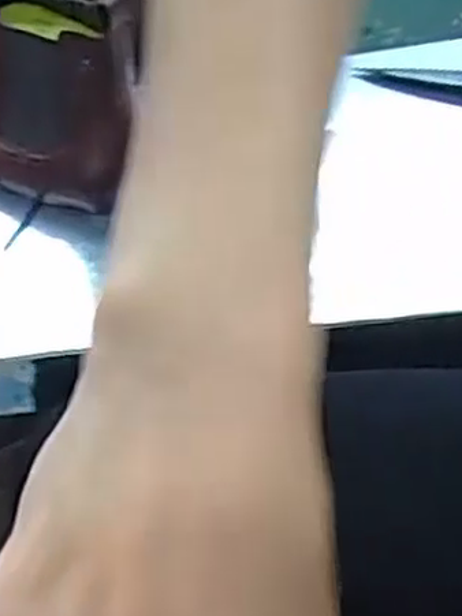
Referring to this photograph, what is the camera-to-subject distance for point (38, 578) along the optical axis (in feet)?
0.63

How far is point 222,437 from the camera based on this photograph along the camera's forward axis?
18.5 cm

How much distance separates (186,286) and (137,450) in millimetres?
36

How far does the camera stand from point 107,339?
7.61 inches

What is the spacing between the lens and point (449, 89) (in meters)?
0.60

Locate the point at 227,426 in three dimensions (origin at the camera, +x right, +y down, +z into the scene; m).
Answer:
(-0.001, 0.024, 0.185)

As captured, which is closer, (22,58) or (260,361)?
(260,361)

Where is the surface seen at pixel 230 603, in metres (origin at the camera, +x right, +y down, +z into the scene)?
(0.000, 0.058, 0.182)

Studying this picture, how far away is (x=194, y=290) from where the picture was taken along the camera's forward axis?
0.629 feet

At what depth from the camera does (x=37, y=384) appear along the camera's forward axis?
53.4cm

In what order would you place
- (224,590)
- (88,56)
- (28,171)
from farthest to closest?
(28,171)
(88,56)
(224,590)

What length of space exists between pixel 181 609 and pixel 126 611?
0.01 meters

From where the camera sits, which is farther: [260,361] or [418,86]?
[418,86]

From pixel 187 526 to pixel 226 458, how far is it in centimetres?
1.6

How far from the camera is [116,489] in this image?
7.38 inches

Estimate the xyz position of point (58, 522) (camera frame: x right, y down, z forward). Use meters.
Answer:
(-0.037, 0.046, 0.193)

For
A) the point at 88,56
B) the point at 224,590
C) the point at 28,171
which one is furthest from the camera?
the point at 28,171

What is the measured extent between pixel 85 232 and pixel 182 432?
1.349 feet

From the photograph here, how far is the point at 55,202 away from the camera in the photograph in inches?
23.05

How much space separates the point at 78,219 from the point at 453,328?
0.800 feet

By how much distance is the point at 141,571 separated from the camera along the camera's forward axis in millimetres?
182

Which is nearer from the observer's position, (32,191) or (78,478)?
(78,478)

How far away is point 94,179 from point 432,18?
31.7cm
